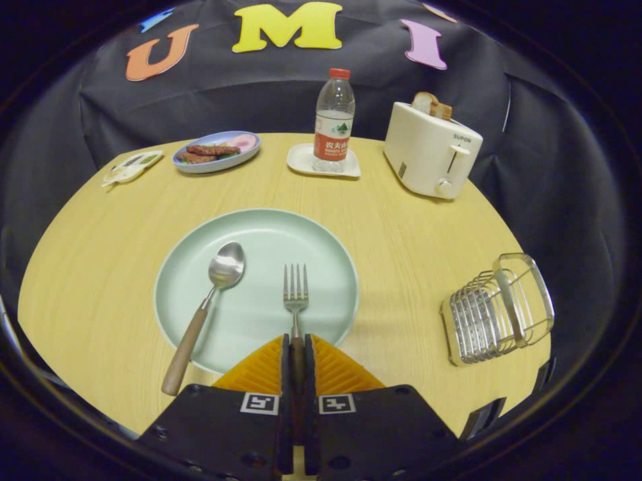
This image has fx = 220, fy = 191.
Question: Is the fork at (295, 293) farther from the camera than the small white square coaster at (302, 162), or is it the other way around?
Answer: The small white square coaster.

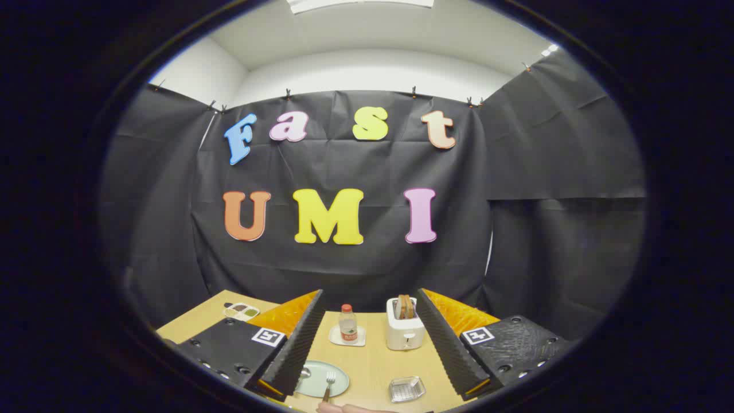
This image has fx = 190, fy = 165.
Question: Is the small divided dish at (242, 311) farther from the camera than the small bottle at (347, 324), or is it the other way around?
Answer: The small divided dish.

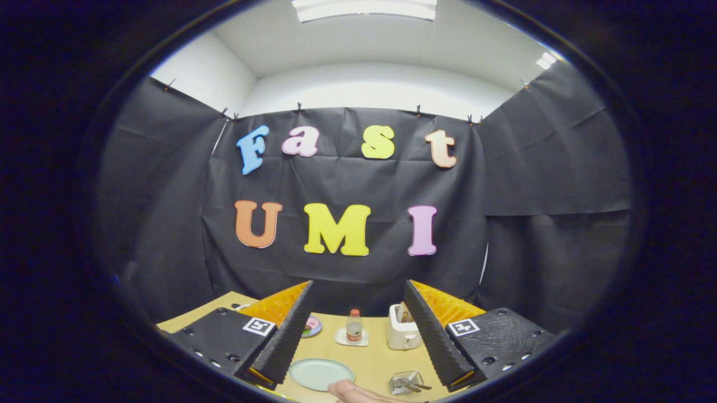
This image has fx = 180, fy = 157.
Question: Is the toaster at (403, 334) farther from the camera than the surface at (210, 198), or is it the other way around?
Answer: The surface at (210, 198).

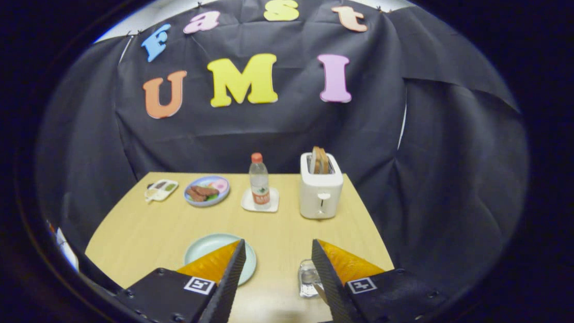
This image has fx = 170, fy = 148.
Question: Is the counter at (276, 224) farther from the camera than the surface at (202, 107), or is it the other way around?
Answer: The surface at (202, 107).

